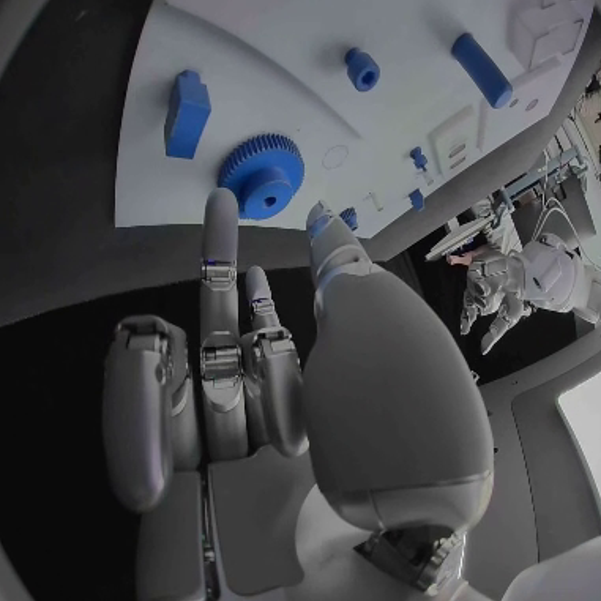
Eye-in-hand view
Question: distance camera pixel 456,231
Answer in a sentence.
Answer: The depth of pixel 456,231 is 125.6 cm.

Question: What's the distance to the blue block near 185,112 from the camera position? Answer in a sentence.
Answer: The camera is separated from the blue block near 185,112 by 6.1 cm.

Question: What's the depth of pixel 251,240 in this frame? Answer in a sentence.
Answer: The distance from the camera to pixel 251,240 is 23.3 cm.

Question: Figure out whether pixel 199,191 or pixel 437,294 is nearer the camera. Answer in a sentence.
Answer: Checking pixel 437,294 against pixel 199,191, the one with less depth is pixel 199,191.

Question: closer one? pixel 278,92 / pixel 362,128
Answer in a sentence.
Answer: Comparing pixel 278,92 with pixel 362,128, the nearer to the camera is pixel 278,92.

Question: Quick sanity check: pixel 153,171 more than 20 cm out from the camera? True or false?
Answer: False

